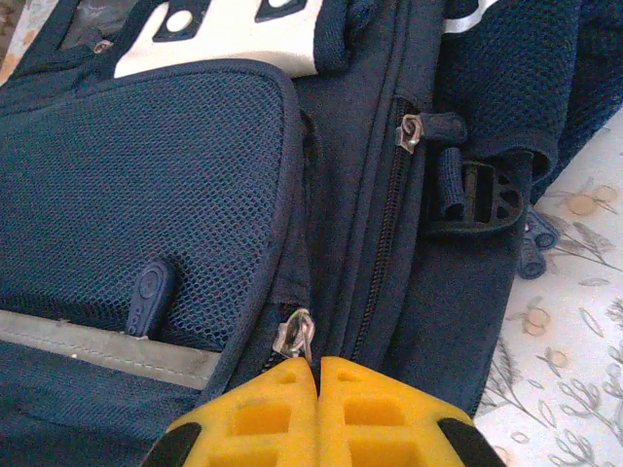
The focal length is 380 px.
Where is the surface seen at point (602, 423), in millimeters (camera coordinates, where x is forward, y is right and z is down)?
(167, 128, 84)

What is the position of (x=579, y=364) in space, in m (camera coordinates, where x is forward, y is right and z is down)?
(0.174, 0.123, 0.061)

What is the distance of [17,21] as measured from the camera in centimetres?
51.6

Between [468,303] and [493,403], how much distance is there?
0.176 feet

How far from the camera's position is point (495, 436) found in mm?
183

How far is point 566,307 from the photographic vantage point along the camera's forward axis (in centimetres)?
18.1

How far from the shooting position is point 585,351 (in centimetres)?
17.5

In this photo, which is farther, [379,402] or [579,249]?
[579,249]

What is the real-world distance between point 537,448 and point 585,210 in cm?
11.6

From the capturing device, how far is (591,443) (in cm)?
16.7

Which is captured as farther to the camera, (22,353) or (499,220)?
(499,220)

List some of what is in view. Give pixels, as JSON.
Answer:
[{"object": "mesh pocket", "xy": [147, 175]}]

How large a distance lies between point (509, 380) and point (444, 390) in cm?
3.8

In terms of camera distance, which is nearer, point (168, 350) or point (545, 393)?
point (168, 350)

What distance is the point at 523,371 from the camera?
18.3 cm

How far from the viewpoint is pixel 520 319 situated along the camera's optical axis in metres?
0.19

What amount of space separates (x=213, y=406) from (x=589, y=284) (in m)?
0.19

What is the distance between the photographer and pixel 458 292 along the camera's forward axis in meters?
0.18
